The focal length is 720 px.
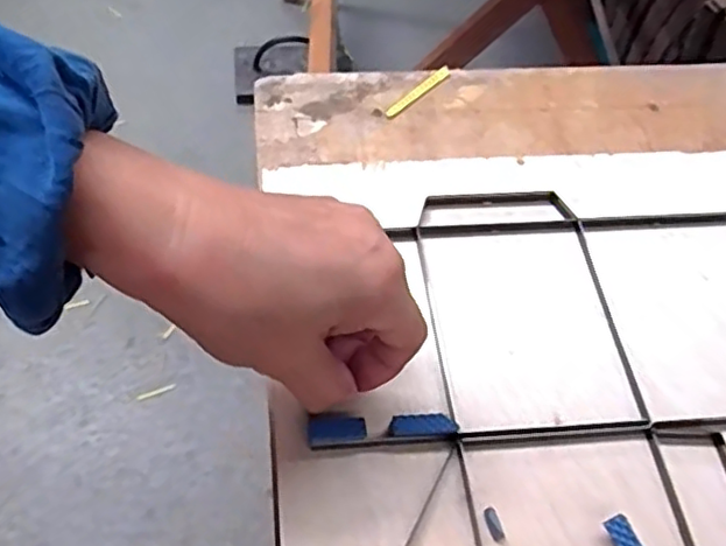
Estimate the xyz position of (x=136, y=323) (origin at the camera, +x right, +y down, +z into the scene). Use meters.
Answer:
(-0.385, 0.086, 1.201)

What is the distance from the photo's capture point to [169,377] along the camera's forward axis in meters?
1.152

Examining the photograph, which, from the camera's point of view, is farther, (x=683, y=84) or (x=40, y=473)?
(x=40, y=473)

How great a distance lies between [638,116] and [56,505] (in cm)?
94.1

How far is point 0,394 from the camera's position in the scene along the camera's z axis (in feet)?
3.686

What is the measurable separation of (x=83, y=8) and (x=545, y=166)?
1.461 metres

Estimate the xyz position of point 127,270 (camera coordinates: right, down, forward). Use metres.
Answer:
(-0.075, -0.001, 0.225)

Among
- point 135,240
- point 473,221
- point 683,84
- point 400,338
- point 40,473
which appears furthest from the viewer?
point 40,473

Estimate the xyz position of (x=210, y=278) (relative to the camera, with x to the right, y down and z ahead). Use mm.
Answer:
(-50, 2, 231)

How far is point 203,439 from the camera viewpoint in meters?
1.107

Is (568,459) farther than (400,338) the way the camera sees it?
Yes

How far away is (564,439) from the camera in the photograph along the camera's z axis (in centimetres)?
32.6

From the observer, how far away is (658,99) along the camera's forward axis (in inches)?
19.21

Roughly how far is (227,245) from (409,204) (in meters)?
0.172

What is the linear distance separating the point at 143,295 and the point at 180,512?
906 millimetres

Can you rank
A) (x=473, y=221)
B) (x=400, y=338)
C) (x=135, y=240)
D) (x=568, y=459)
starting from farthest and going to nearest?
(x=473, y=221) → (x=568, y=459) → (x=400, y=338) → (x=135, y=240)

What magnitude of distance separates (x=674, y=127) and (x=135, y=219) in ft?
1.259

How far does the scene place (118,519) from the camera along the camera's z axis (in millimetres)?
1027

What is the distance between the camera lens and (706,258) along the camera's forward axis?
1.290ft

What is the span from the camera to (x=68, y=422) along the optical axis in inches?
43.28

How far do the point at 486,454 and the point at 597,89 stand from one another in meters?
0.285

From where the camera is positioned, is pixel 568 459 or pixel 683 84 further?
pixel 683 84

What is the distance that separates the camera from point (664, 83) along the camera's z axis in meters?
0.495
